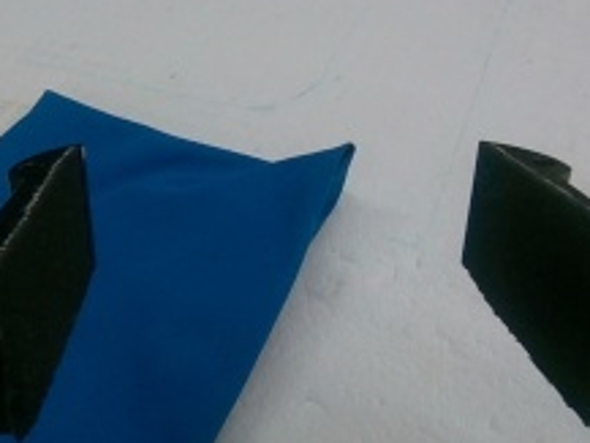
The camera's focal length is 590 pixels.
[request] Which of these two is further from the camera: the point at 161,194, the point at 183,362? Tell me briefly.
[reply] I'd go with the point at 161,194.
[request] the depth at the point at 362,286? I need it in centimeters. Tell me briefly.
[reply] About 21.6 centimeters from the camera.
[request] Please determine how far apart the point at 186,417 and the point at 183,362 are. I need it in centimeters. Tell me briefly.
[reply] Straight line: 1.7 centimeters.
[request] From the viewpoint of this shot, is the point at 99,80 under 70 centimeters away? Yes or no?
[reply] yes
[request] What is the true 3D distance from the point at 362,286 to the point at 292,91? I need it in centimeters. Tell me briefly.
[reply] The distance is about 11.8 centimeters.
